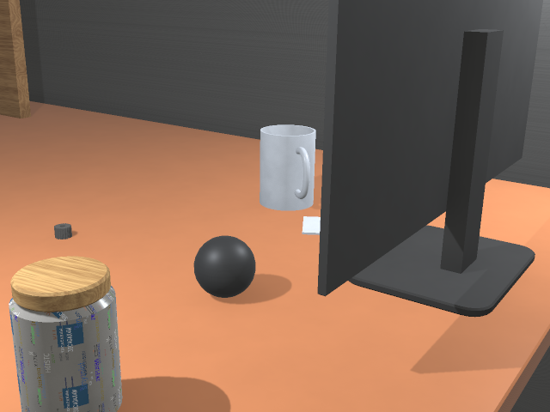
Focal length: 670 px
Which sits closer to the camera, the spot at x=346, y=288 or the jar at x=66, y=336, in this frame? the jar at x=66, y=336
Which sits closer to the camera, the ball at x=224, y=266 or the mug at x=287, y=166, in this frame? the ball
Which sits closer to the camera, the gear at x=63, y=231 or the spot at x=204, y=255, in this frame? the spot at x=204, y=255
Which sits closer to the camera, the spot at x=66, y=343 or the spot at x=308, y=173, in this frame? the spot at x=66, y=343
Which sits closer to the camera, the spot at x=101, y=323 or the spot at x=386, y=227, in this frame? the spot at x=101, y=323
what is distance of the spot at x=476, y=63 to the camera 699 millimeters
